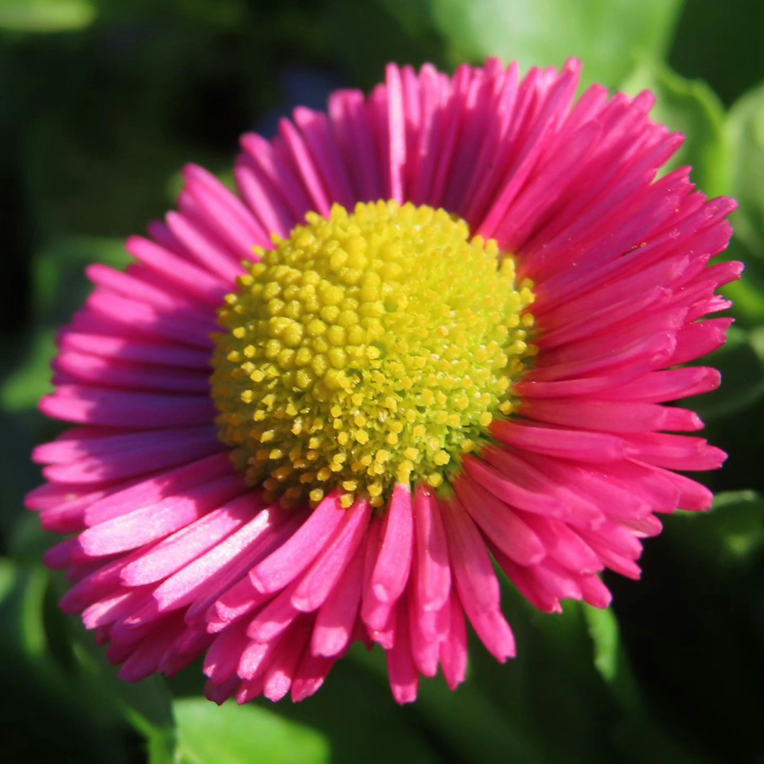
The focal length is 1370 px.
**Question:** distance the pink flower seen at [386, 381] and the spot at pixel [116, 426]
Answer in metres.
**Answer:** 0.016 metres

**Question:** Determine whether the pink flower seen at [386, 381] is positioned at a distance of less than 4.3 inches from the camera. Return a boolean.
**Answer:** true

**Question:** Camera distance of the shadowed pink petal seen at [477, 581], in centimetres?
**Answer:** 5.4 centimetres

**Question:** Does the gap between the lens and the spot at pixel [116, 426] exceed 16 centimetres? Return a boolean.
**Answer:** false

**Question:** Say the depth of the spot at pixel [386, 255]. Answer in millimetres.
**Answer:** 64 millimetres

